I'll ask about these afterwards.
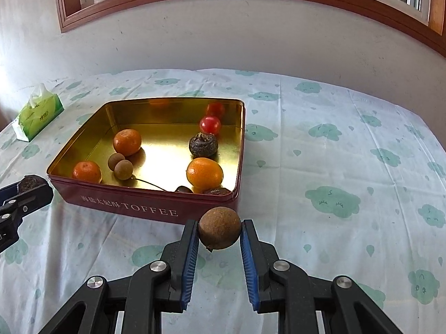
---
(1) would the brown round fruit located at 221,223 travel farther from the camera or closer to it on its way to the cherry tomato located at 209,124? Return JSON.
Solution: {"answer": "farther"}
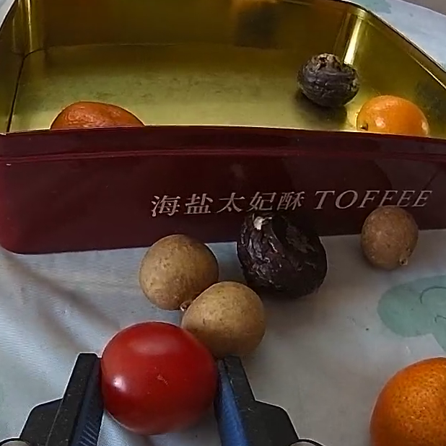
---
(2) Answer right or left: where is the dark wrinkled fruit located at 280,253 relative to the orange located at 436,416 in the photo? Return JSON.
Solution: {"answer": "left"}
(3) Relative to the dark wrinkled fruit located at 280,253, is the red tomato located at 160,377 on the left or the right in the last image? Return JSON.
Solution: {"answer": "left"}
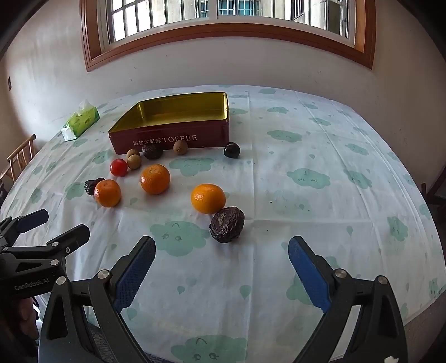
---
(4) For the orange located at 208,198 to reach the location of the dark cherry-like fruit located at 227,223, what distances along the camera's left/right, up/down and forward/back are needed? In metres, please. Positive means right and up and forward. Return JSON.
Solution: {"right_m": 0.019, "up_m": -0.024, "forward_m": -0.016}
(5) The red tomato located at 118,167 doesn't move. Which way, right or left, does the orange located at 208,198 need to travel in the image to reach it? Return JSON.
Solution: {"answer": "left"}
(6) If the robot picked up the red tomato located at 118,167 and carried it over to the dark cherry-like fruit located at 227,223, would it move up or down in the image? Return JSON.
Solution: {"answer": "down"}
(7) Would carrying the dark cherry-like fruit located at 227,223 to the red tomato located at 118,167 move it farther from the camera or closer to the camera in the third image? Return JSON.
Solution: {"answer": "farther"}
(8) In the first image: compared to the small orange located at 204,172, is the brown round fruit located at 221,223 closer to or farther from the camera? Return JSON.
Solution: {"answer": "closer"}
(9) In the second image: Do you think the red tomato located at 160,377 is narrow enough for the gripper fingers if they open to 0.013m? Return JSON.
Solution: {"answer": false}
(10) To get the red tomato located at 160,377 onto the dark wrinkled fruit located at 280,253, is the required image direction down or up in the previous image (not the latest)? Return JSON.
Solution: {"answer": "up"}
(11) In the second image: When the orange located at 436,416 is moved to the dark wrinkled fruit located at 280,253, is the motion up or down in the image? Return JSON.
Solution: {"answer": "up"}
